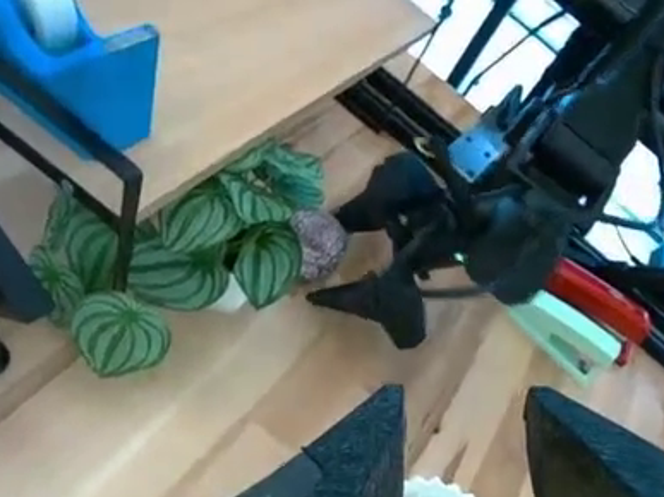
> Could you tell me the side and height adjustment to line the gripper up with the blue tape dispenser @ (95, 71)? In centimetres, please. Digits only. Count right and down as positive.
(-15.0, -7.4)
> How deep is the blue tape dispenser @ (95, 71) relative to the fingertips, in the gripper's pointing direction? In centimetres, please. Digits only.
17.8
